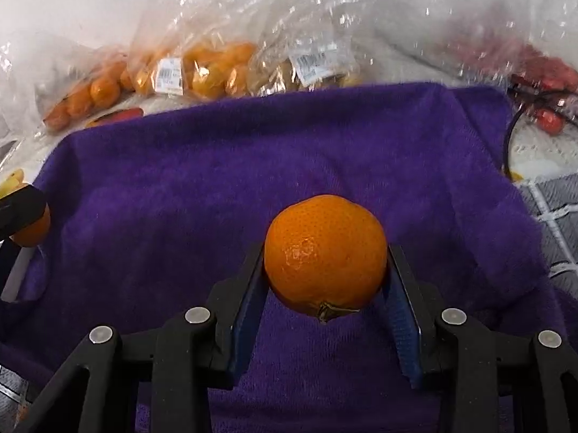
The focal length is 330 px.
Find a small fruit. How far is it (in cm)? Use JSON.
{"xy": [326, 248], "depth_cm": 9.6}
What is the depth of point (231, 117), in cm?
23.3
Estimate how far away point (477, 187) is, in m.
0.155
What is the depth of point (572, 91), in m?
0.219
